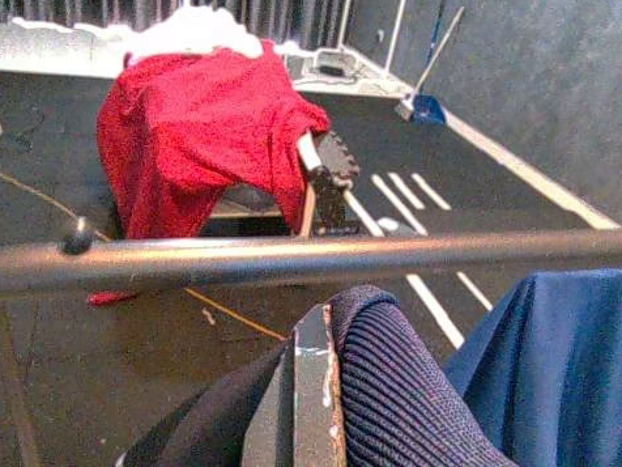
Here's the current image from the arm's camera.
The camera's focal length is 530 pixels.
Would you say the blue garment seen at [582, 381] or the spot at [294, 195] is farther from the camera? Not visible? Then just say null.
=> the spot at [294, 195]
